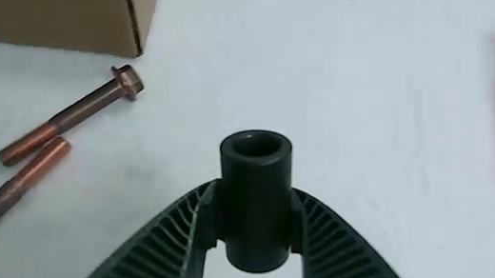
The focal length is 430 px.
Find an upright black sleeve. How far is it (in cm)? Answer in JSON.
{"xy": [256, 164], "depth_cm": 11.6}
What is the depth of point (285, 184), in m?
0.123
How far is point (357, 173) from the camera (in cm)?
22.5
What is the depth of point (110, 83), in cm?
22.1
